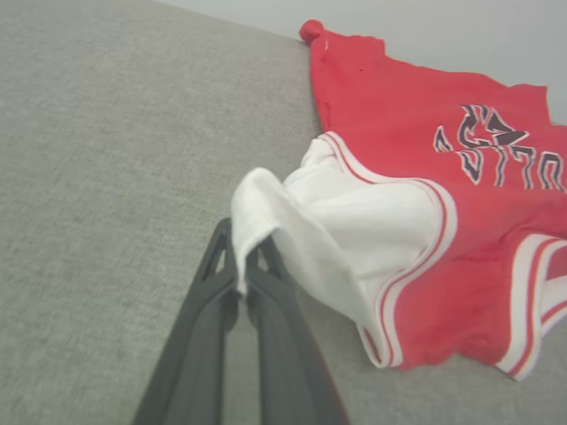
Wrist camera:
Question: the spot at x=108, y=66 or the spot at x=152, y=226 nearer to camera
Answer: The spot at x=152, y=226.

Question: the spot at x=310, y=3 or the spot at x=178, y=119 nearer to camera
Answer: The spot at x=178, y=119.

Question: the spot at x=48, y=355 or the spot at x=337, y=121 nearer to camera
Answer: The spot at x=48, y=355.

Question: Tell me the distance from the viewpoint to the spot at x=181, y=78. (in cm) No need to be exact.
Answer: 27 centimeters.

